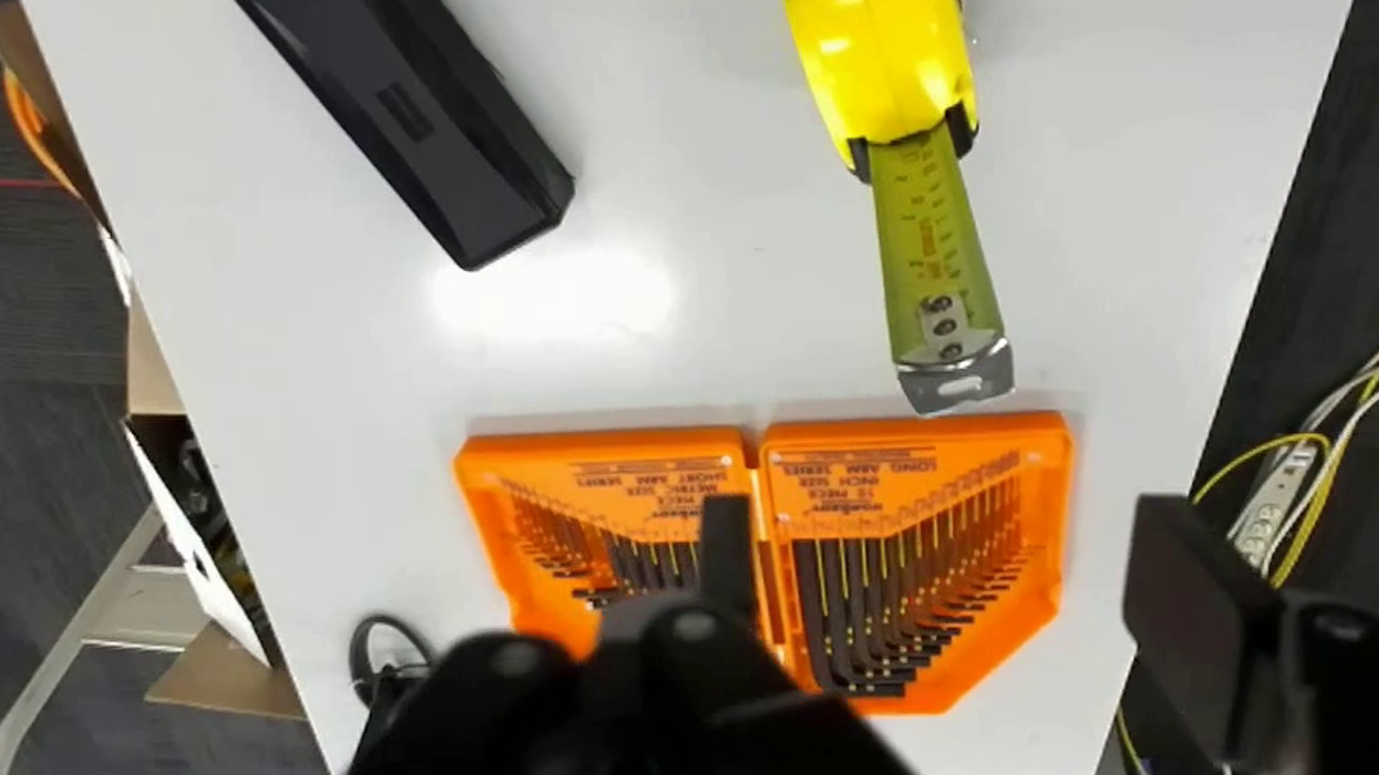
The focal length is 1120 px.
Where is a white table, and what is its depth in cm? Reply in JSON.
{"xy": [1123, 218], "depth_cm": 41.5}
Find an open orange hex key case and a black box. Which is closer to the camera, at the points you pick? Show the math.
Open orange hex key case: at (993, 639), depth ≈ 53.9 cm
Black box: at (403, 81), depth ≈ 37.1 cm
Comparison: 37.1 < 53.9
Closer: black box
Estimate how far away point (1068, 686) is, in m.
0.582
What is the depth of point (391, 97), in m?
0.375
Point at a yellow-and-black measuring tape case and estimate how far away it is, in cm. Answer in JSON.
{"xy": [878, 34], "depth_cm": 30.3}
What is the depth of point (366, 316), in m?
0.467
